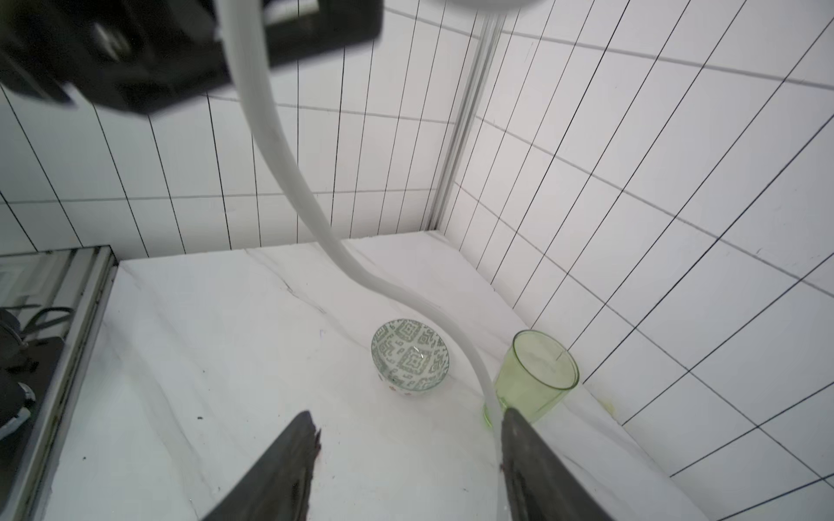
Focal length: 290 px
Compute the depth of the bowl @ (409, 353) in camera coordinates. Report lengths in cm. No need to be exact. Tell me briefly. Maybe 47 centimetres.
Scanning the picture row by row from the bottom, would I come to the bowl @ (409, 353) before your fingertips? No.
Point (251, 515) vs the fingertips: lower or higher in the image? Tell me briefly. Point (251, 515) is lower in the image.
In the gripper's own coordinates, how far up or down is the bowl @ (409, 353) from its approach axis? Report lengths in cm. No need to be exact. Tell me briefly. Go 25 centimetres down.
